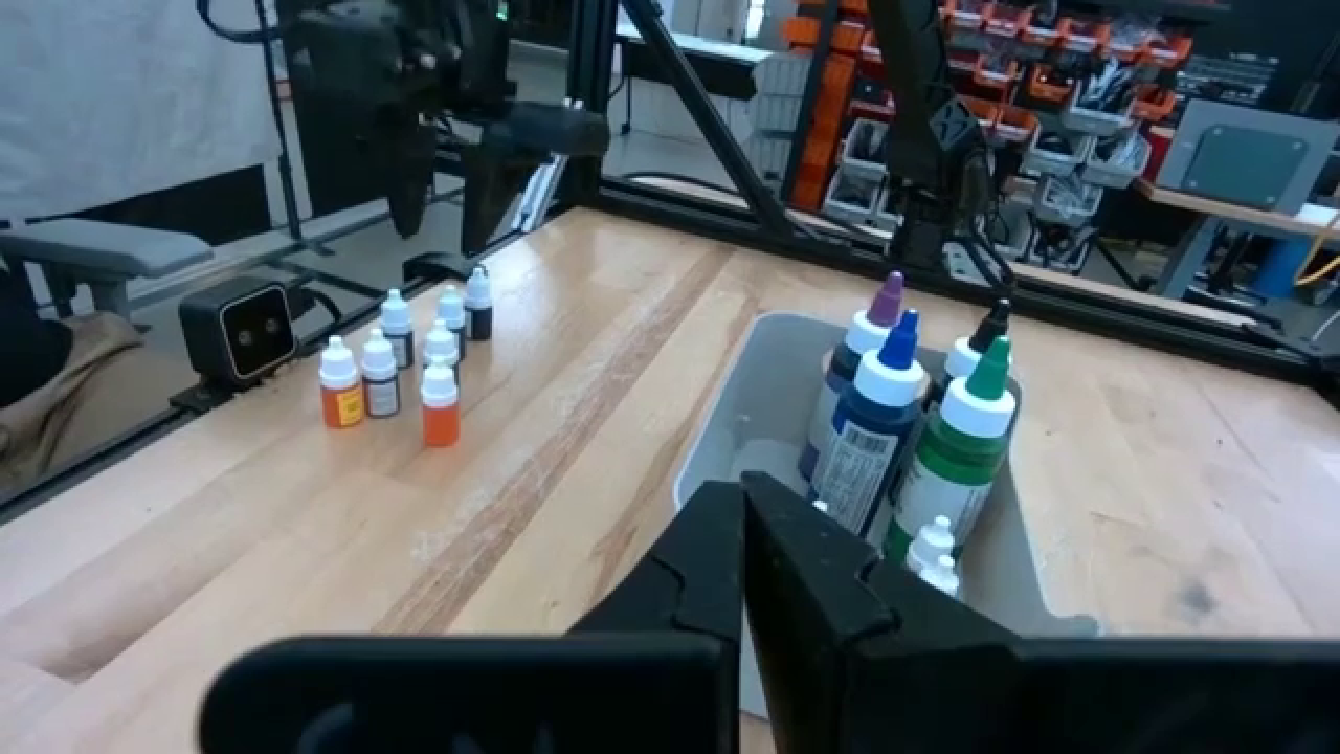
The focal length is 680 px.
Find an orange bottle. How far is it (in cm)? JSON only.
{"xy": [440, 394], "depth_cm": 34.5}
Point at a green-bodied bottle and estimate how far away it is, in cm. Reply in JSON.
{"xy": [966, 438], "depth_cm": 28.5}
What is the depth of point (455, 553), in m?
0.294
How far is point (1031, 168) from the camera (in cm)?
195.2
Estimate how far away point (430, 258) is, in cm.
54.2
